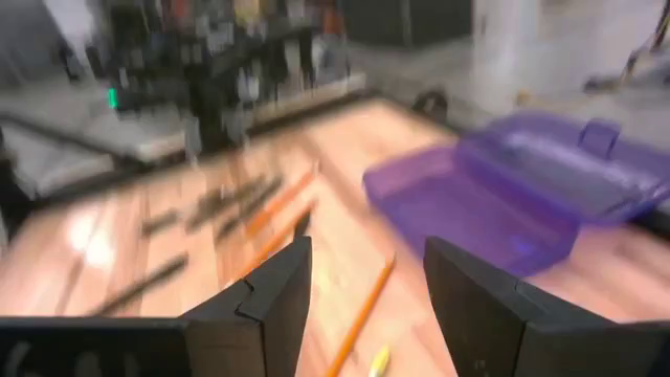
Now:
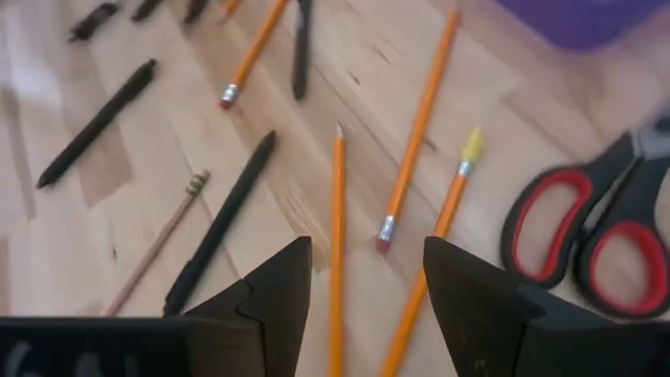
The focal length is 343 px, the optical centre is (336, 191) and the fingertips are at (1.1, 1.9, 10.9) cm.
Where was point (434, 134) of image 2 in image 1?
[359, 348]
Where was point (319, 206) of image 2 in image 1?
out of view
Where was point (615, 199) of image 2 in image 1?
out of view
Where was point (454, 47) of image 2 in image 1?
[386, 286]
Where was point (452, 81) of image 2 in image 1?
[380, 311]
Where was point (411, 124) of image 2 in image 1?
[344, 337]
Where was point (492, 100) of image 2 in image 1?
[404, 328]
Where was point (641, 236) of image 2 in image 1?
out of view
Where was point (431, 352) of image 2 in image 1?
out of view
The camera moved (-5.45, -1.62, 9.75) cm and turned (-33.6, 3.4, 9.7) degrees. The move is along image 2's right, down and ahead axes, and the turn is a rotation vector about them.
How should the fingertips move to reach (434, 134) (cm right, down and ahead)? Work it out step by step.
Match in image 1: (359, 348)
Lens distortion: small
Corrected for the turn = (359, 348) rotated by (33.6, -3.4, -9.7) degrees = (345, 133)
Disparity in x = 345 - 434 = -89 px
Pixels from centre = 345 - 336 = 9 px
Depth = (focal length · move right - pixels from centre · move ahead) / disparity = (343 · (-5.45) - 9 · 9.75) / (-89) = (-1869.35 - 87.75) / (-89) = -1957.1 / (-89) = 22.0 cm
Right of the camera = (x - centre x) · depth / focal length = (434 - 336) · 22.0 / 343 = 6.3 cm
Down from the camera = (y - centre y) · depth / focal length = (134 - 191) · 22.0 / 343 = -3.7 cm
Offset = (right, down, depth) - fingertips = (6.3, -3.7, 22.0) - (1.1, 1.9, 10.9) = (5.2, -5.6, 11.1) cm
If I closed now, would that point be between the fingertips? no
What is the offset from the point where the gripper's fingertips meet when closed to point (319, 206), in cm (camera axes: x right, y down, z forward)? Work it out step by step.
Match in image 1: out of view, so can't triangulate
Depth by eye ≈ 21.7 cm
Right of the camera = (x - centre x) · depth / focal length = (319 - 336) · 21.7 / 343 = -1.1 cm
Down from the camera = (y - centre y) · depth / focal length = (206 - 191) · 21.7 / 343 = 0.9 cm
Offset = (right, down, depth) - fingertips = (-1.1, 0.9, 21.7) - (1.1, 1.9, 10.9) = (-2.2, -1.0, 10.8) cm
If I closed now, would that point be between the fingertips? no
